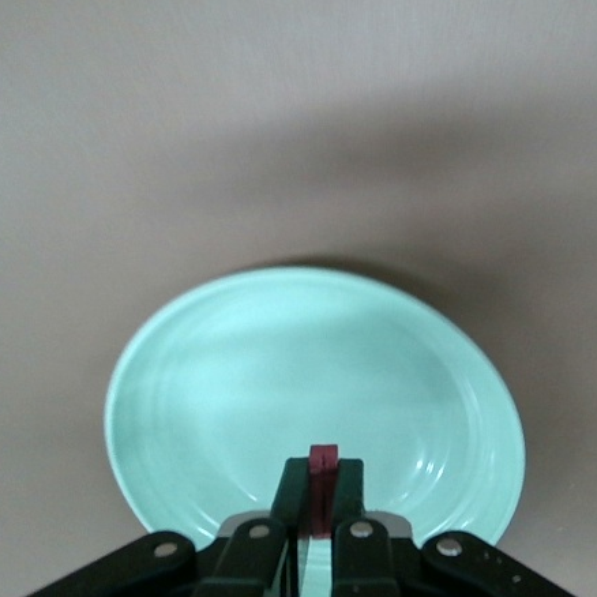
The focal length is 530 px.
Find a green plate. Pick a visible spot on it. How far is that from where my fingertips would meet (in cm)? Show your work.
Where the fingertips would meet: pixel (322, 489), depth ≈ 16.4 cm
Green plate: pixel (267, 364), depth ≈ 25.5 cm
Forward = object depth − fingertip depth = 25.5 − 16.4 = 9.1 cm
Right of the fingertips ≈ -3.2 cm
Down from the fingertips ≈ -2.6 cm
Total distance = √(forward² + right² + down²) = √(9.1² + (-3.2)² + (-2.6)²) = 10.0 cm
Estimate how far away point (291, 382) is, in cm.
25.7
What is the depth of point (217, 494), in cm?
28.1
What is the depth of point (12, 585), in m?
0.33
